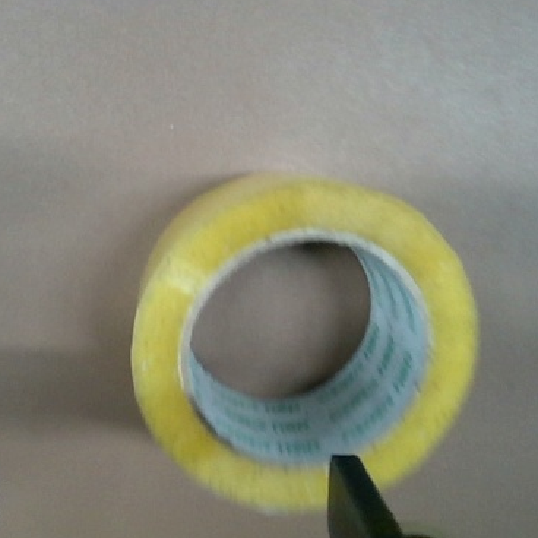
Question: How much more forward travel do the fingers need to be level with the tape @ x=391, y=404?
A. 0.039 meters B. 0.023 meters
Answer: B

Question: To point the jaws dead-on at the tape, how much should they move horizontally and vertically in the tool frame?
A. right by 0.073 meters, then up by 0.017 meters B. left by 0.073 meters, then up by 0.017 meters
Answer: A

